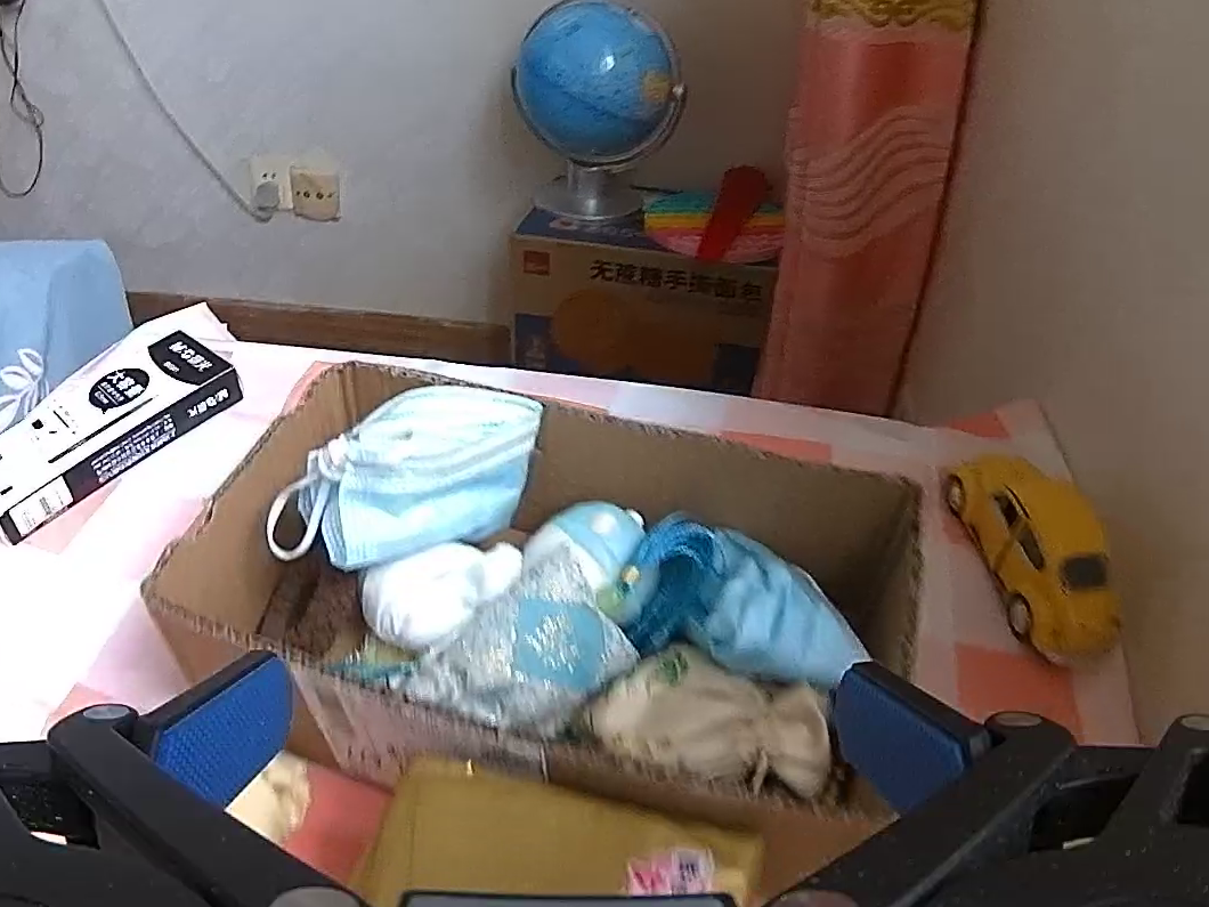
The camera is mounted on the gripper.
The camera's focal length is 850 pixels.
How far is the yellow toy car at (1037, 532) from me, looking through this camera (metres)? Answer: roughly 0.310 m
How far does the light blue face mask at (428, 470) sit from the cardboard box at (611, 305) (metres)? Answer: roughly 0.803 m
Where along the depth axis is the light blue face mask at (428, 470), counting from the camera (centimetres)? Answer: roughly 27.3 cm
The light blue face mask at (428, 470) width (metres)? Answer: roughly 0.052 m
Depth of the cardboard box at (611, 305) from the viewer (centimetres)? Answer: roughly 104.4 cm
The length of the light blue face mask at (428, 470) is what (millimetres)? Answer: roughly 97 mm
